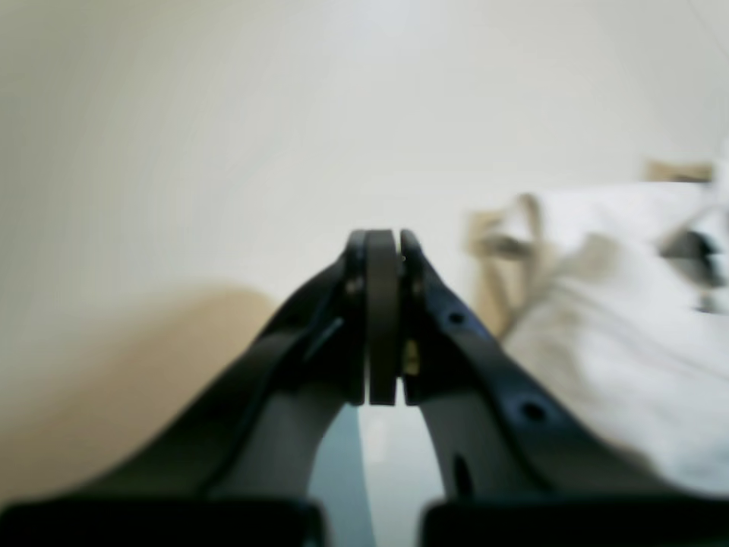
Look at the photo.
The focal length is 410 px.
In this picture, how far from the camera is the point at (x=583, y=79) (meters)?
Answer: 0.237
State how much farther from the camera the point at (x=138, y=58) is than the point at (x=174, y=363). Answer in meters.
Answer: 0.031
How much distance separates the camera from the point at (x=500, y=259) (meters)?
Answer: 0.179
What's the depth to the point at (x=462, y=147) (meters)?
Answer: 0.196
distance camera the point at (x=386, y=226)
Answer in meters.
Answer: 0.172
